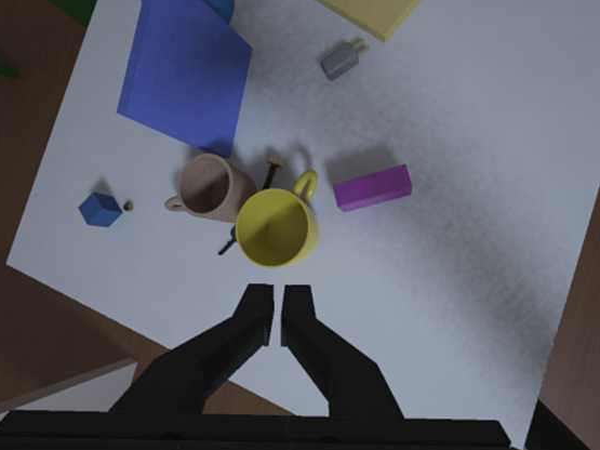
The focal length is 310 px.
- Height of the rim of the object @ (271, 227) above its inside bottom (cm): 6.8 cm
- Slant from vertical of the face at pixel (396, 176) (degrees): 90°
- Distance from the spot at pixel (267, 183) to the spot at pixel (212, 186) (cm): 8.9 cm
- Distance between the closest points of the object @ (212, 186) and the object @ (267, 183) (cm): 0.8 cm
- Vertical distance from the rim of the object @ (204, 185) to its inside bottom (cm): 6.4 cm
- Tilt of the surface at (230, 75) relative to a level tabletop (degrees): 75°
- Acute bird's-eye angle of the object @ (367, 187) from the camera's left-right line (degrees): 12°
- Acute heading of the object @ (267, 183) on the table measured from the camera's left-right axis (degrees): 69°
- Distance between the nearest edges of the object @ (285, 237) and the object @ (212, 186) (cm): 2.2 cm
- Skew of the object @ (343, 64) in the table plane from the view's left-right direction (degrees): 28°
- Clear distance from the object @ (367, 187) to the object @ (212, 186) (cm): 11.2 cm
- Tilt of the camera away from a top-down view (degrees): 19°
